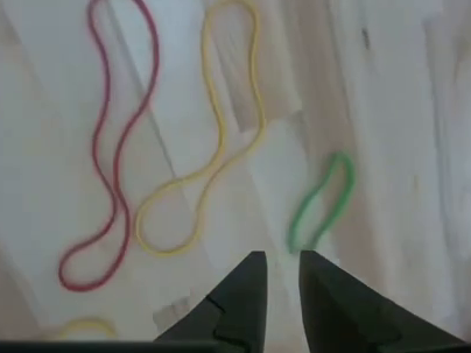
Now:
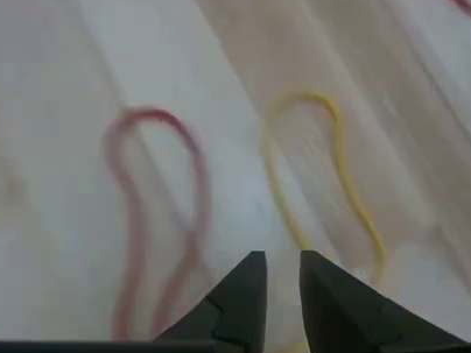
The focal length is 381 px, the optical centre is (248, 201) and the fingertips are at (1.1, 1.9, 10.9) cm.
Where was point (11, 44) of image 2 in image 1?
out of view
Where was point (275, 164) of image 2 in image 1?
[207, 49]
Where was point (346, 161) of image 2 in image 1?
[255, 57]
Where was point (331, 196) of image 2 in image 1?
[241, 80]
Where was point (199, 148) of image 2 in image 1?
[156, 28]
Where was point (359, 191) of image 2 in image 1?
[259, 80]
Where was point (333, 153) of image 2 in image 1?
[248, 50]
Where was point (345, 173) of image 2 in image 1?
[253, 66]
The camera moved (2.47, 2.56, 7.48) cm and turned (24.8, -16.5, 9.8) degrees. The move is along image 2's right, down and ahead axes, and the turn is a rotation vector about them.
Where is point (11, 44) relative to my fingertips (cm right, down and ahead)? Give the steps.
Same point in image 1: out of view, so can't triangulate
Depth by eye ≈ 14.1 cm
Right of the camera ≈ -8.9 cm
Down from the camera ≈ -5.9 cm
Offset = (right, down, depth) - fingertips = (-8.9, -5.9, 14.1) - (1.1, 1.9, 10.9) = (-10.0, -7.8, 3.2) cm
If I closed now, would that point be between the fingertips? no
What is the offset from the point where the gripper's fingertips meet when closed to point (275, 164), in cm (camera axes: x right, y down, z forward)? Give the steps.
Same point in image 1: (207, 49)
Lens distortion: small
Without the rotation = (207, 49) rotated by (-24.8, 16.5, -9.8) degrees = (308, 221)
Disparity in y = 221 - 164 = 57 px
Pixels from centre = 221 - 201 = 20 px
Depth = (focal length × move down - pixels from centre × move ahead) / disparity = (381 × 2.56 - 20 × 7.48) / 57 = (975.36 - 149.6) / 57 = 825.76 / 57 = 14.5 cm
Right of the camera = (x - centre x) × depth / focal length = (275 - 248) × 14.5 / 381 = 1.0 cm
Down from the camera = (y - centre y) × depth / focal length = (164 - 201) × 14.5 / 381 = -1.4 cm
Offset = (right, down, depth) - fingertips = (1.0, -1.4, 14.5) - (1.1, 1.9, 10.9) = (-0.1, -3.3, 3.6) cm
If I closed now, would that point be between the fingertips? no
